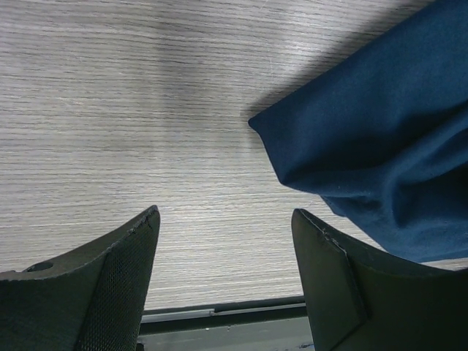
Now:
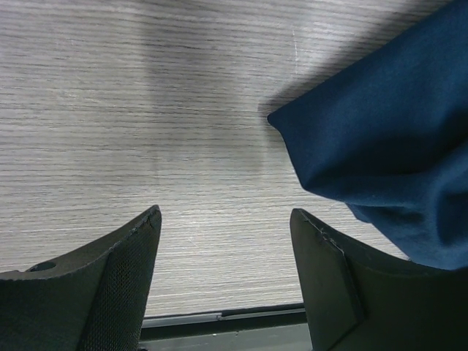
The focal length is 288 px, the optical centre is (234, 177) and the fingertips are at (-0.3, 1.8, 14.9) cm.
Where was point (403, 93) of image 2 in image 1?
[364, 99]
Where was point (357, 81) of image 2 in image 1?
[324, 90]
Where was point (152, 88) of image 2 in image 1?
[148, 96]
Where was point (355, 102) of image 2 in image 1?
[321, 107]
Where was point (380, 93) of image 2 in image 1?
[343, 100]
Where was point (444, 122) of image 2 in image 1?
[399, 124]
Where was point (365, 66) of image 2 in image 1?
[329, 77]
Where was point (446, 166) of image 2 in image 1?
[398, 160]
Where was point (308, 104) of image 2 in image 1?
[283, 110]
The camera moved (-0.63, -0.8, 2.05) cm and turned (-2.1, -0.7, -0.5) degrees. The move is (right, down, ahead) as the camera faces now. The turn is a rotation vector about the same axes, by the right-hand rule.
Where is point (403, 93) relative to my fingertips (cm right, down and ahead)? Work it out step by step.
Same point in image 1: (364, 99)
Lens distortion: small
Corrected for the turn = (364, 99) rotated by (2.1, 0.7, 0.5) degrees = (370, 88)
Disparity in x = 370 − 403 = -33 px
Pixels from centre = 370 − 234 = 136 px
Depth = (focal length × move right − pixels from centre × move ahead) / disparity = (288 × (-0.63) − 136 × 2.05) / (-33) = (-181.44 − 278.8) / (-33) = -460.24 / (-33) = 13.9 cm
Right of the camera = (x − centre x) × depth / focal length = (403 − 234) × 13.9 / 288 = 8.2 cm
Down from the camera = (y − centre y) × depth / focal length = (93 − 177) × 13.9 / 288 = -4.1 cm
Offset = (right, down, depth) − fingertips = (8.2, -4.1, 13.9) − (-0.3, 1.8, 14.9) = (8.5, -5.9, -1.0) cm
Is that point where the fingertips would close? no
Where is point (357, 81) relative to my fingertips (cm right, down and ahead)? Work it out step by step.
Same point in image 1: (324, 90)
Lens distortion: small
Corrected for the turn = (324, 90) rotated by (2.1, 0.7, 0.5) degrees = (330, 79)
Disparity in x = 330 − 357 = -27 px
Pixels from centre = 330 − 234 = 96 px
Depth = (focal length × move right − pixels from centre × move ahead) / disparity = (288 × (-0.63) − 96 × 2.05) / (-27) = (-181.44 − 196.8) / (-27) = -378.24 / (-27) = 14.0 cm
Right of the camera = (x − centre x) × depth / focal length = (357 − 234) × 14.0 / 288 = 6.0 cm
Down from the camera = (y − centre y) × depth / focal length = (81 − 177) × 14.0 / 288 = -4.7 cm
Offset = (right, down, depth) − fingertips = (6.0, -4.7, 14.0) − (-0.3, 1.8, 14.9) = (6.3, -6.5, -0.9) cm
Is that point where the fingertips would close? no
